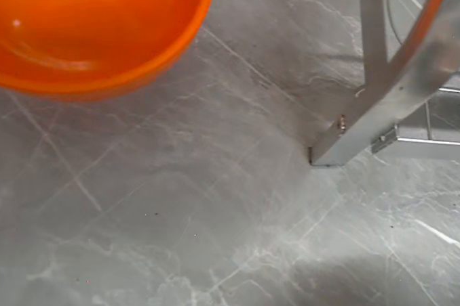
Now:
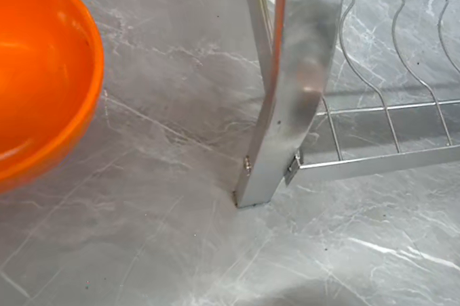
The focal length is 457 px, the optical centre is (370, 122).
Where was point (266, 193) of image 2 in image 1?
[344, 157]
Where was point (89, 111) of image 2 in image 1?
[191, 37]
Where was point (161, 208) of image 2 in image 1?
[237, 148]
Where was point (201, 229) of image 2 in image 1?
[273, 179]
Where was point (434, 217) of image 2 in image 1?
out of view
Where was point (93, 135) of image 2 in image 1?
[181, 60]
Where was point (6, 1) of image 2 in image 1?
out of view
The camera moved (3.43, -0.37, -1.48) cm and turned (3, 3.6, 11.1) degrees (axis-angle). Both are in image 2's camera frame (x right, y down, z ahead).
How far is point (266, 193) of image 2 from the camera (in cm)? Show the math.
Match in image 1: (344, 157)
Lens distortion: small
Without the rotation = (344, 157) rotated by (-3, -3.6, -11.1) degrees = (325, 188)
Parallax in x = 325 − 266 = 59 px
Pixels from centre = 325 − 370 = -45 px
Depth = (focal length × move right − pixels from centre × move ahead) ÷ parallax = (457 × 3.43 − (-45) × (-1.48)) ÷ 59 = (1567.51 − 66.6) ÷ 59 = 1500.91 ÷ 59 = 25.4 cm
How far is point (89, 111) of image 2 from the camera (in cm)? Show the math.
Match in image 1: (191, 37)
Lens distortion: small, but non-square pixels can throw off triangulation
Depth ≈ 20.3 cm
